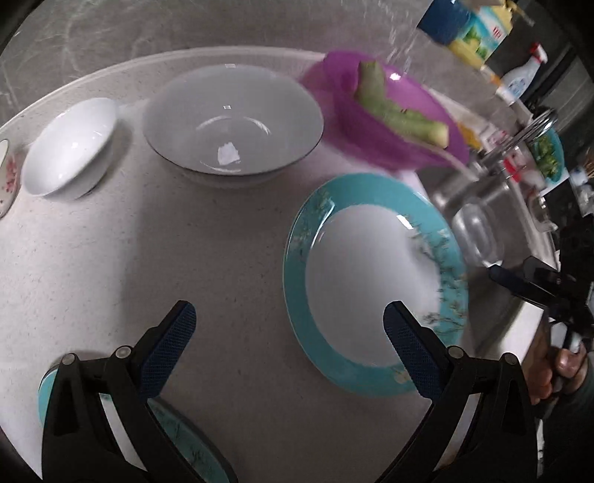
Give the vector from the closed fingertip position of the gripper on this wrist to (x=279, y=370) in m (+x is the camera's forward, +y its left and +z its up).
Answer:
(0.021, 0.008, -0.065)

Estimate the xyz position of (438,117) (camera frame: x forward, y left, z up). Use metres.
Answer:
(0.256, -0.222, 0.181)

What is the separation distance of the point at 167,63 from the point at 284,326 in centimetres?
30.0

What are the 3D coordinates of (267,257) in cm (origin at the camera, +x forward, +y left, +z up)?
(18.3, 1.9, -1.6)

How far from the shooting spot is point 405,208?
23.4cm

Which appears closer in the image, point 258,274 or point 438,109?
point 258,274

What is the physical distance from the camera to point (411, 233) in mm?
232

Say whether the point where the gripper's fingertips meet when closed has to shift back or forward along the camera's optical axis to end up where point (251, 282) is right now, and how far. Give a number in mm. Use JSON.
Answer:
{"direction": "forward", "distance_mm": 42}

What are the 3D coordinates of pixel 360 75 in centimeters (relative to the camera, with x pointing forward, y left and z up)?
(21.0, -8.1, 19.0)

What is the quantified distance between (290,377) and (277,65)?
1.089 feet

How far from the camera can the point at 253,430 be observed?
12.6 cm

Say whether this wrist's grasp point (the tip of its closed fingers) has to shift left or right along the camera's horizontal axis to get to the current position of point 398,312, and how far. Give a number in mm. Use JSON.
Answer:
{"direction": "right", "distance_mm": 47}

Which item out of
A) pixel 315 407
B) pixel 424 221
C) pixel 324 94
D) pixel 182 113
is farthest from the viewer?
pixel 324 94

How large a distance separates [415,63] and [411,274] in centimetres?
34.2

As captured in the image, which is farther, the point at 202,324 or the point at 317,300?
the point at 317,300

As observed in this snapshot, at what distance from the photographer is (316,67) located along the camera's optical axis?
244 mm

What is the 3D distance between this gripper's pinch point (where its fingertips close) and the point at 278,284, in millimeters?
48

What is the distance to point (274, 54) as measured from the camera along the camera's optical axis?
0.710 ft

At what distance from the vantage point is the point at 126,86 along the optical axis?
171 mm

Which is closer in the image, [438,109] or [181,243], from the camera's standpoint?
[181,243]

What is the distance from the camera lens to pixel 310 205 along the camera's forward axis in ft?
0.648

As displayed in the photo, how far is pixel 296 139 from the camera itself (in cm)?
21.6

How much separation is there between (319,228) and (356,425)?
185mm

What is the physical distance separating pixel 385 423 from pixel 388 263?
16.0cm

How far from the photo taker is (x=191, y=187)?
190mm

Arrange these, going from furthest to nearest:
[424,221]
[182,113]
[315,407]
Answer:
1. [424,221]
2. [182,113]
3. [315,407]

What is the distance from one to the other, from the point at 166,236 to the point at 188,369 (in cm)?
10.7
